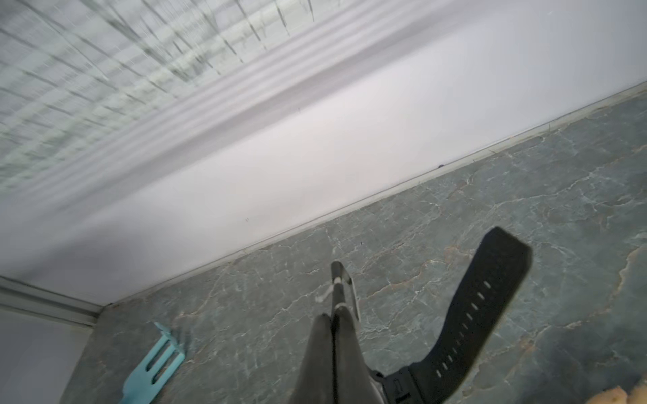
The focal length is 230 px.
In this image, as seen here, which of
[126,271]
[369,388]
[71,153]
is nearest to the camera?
[369,388]

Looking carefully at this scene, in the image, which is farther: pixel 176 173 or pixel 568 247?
pixel 176 173

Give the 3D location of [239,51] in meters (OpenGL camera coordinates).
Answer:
(-0.093, 0.147, -0.241)

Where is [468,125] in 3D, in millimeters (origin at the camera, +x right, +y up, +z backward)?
(205, 99, -326)

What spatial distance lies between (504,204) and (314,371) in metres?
0.316

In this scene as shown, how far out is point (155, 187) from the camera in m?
0.323

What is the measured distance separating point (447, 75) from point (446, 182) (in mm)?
134

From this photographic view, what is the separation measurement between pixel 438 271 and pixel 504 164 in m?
0.176

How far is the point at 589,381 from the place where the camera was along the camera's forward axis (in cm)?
17.8

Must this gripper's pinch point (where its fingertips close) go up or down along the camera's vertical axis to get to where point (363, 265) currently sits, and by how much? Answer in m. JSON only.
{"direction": "down", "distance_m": 0.033}

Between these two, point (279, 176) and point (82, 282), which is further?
point (82, 282)

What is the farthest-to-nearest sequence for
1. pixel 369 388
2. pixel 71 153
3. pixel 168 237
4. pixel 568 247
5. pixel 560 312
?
pixel 168 237, pixel 71 153, pixel 568 247, pixel 560 312, pixel 369 388

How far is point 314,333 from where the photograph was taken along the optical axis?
0.082 meters

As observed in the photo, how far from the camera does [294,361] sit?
0.267 m

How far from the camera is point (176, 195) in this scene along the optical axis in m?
0.336

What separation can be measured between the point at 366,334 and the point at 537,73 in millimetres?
375

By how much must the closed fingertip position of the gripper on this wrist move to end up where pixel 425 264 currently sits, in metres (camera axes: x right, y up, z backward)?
(0.121, -0.024, -0.182)

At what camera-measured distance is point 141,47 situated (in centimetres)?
22.2

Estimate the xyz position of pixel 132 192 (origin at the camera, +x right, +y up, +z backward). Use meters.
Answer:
(-0.276, 0.008, -0.323)

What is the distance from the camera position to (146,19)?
0.686ft

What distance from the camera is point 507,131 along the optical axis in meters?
0.336

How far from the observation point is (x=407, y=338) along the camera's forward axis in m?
0.240

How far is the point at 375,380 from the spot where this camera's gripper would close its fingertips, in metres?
0.043

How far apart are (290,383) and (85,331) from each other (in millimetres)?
496

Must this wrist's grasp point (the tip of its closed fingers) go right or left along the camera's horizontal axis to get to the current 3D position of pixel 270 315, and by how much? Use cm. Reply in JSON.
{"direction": "left", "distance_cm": 7.7}

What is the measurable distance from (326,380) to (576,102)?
1.550 feet

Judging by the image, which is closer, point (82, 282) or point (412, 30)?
point (412, 30)
